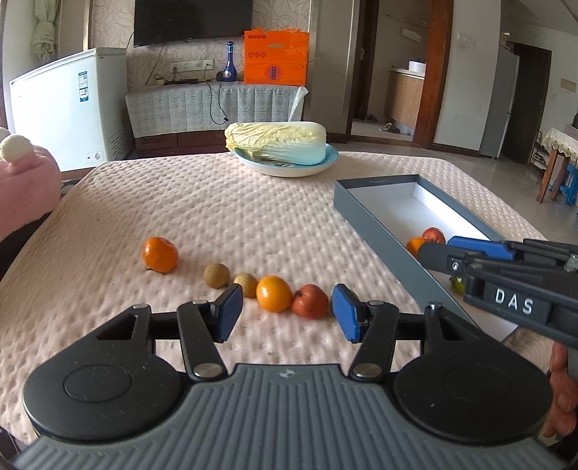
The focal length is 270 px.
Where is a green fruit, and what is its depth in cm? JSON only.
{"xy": [215, 276], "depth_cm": 24.9}
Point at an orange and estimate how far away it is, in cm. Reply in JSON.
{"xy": [274, 293], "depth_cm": 22.9}
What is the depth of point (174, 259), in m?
0.265
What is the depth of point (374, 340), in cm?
7.3
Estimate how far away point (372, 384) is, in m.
0.053
